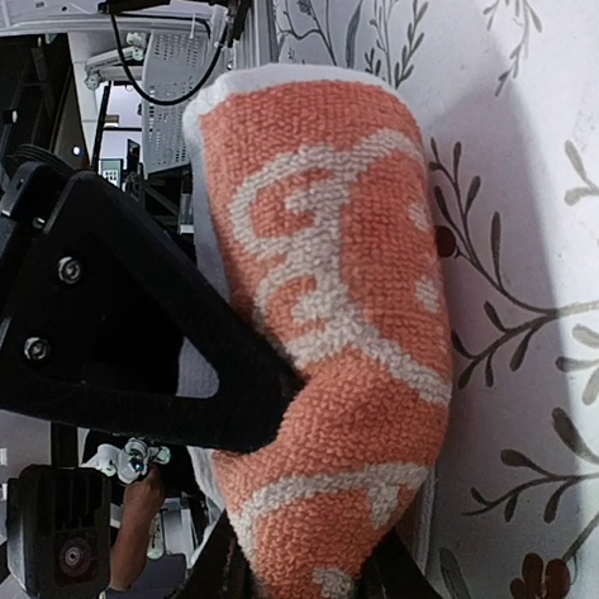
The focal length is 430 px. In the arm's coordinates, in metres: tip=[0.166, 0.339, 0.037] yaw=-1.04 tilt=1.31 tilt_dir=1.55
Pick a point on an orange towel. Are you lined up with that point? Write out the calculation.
Orange towel: at (309, 152)
Going straight down, the gripper lands at: (411, 492)
Offset right in the image ≈ 0.030 m (measured parallel to the ground, though from here the point appears left of the landing spot)
Offset up in the image ≈ 0.073 m
Image right, in the arm's axes = (cos(yaw), sin(yaw)) = (cos(-1.04), sin(-1.04)) = (0.506, -0.862)
Image up, in the arm's axes = (-sin(yaw), cos(yaw)) = (0.862, 0.506)
Move = offset right × image right + offset up × image up = 0.030 × (0.506, -0.862) + 0.073 × (0.862, 0.506) = (0.078, 0.011) m
Target = tip + move = (0.166, 0.339) + (0.078, 0.011) = (0.244, 0.350) m
Distance to move = √(0.078² + 0.011²) = 0.079 m
Lined up (within 0.02 m)? 0.079 ≥ 0.02, so no
